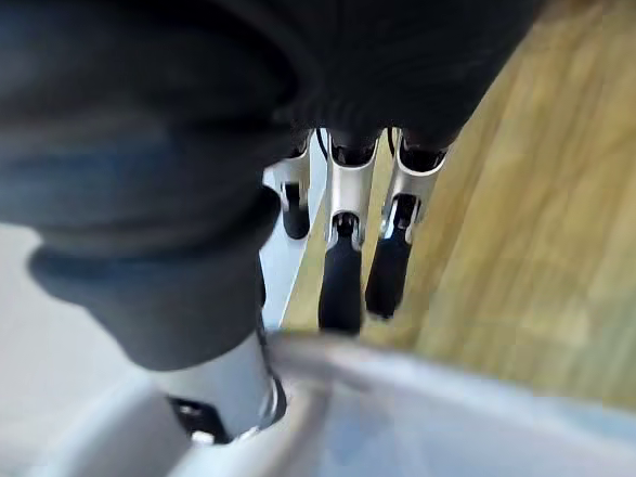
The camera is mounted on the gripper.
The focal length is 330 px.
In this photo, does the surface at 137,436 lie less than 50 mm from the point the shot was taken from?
No.
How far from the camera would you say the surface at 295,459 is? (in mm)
About 100 mm.
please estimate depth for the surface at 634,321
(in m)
Somewhere near 0.09 m.
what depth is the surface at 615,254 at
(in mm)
Approximately 97 mm.
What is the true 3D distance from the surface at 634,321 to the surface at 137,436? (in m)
About 0.14 m.
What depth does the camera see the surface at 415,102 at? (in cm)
About 7 cm.
